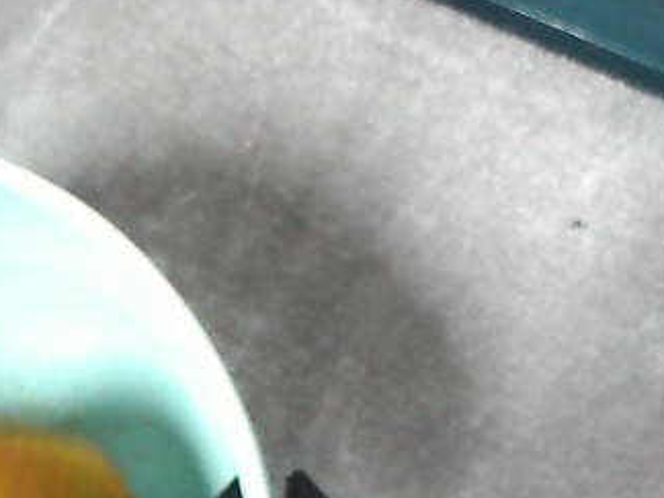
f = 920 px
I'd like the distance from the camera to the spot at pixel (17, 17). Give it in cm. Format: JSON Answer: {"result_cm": 18.6}
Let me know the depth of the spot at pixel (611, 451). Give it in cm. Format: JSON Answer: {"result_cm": 14.8}
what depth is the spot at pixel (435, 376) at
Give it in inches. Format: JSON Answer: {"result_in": 6.1}
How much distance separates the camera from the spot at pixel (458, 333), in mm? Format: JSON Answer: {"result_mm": 156}
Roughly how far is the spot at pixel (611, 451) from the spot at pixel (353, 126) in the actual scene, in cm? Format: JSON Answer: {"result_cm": 7.0}
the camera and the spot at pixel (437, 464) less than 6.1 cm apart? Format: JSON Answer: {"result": false}
